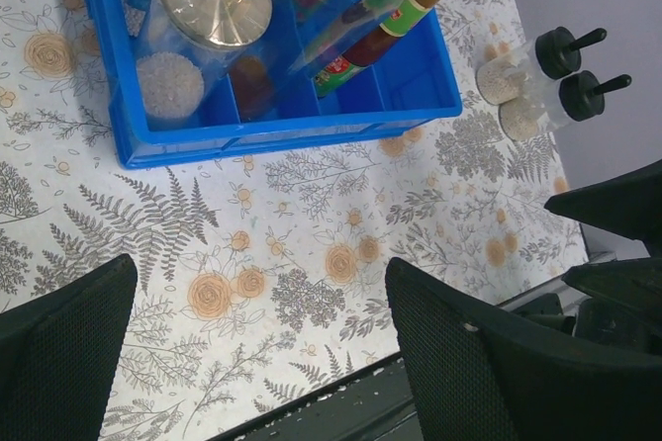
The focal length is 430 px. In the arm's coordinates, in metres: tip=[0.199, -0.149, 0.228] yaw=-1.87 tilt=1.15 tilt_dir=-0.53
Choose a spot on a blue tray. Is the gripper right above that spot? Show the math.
Blue tray: pixel (401, 93)
Going straight down, the gripper lands at: (137, 284)
Error right in the picture ≈ 0.283 m
Error up in the picture ≈ 0.229 m
Picture right, in the arm's axes = (cos(yaw), sin(yaw)) = (cos(-1.87), sin(-1.87)) = (-0.295, -0.956)
Picture up, in the arm's axes = (-sin(yaw), cos(yaw)) = (0.956, -0.295)
Move = error right * picture right + error up * picture up = 0.283 * (-0.295, -0.956) + 0.229 * (0.956, -0.295) = (0.135, -0.338) m
Goal = tip + move = (0.199, -0.149) + (0.135, -0.338) = (0.334, -0.487) m
Length of the move = sqrt(0.135^2 + (-0.338)^2) = 0.364 m
Lined up (within 0.02 m)? 0.364 >= 0.02, so no
